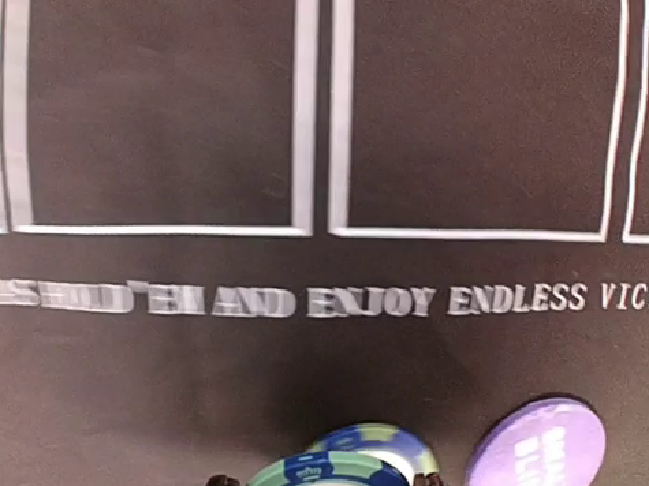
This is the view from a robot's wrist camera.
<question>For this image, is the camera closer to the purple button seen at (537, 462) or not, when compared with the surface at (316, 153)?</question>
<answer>No</answer>
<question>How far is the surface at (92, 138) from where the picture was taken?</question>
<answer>About 9.3 centimeters</answer>
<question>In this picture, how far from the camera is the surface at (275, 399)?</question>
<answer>About 11.1 centimeters</answer>
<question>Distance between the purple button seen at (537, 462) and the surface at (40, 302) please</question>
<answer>About 14.6 centimeters</answer>
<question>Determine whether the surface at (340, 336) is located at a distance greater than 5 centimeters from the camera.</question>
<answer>Yes</answer>
